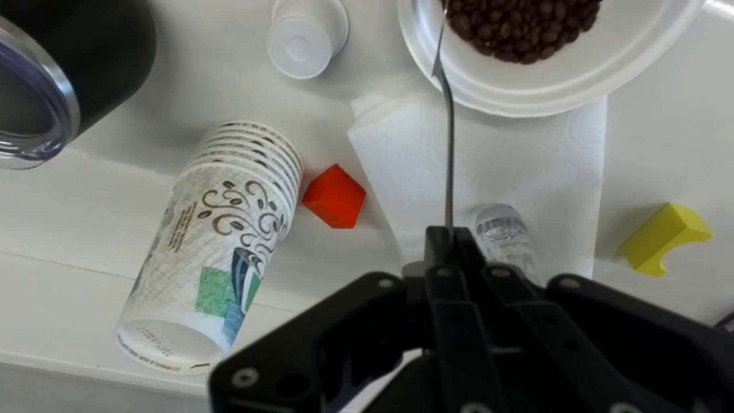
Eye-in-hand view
Input: 0.11 m wide hole, the red block near <334, 197> pass or not
(yes/no)
Output: Yes.
Input: Camera distance of the red block near <334, 197>? No need to be exact.
Output: 0.35 m.
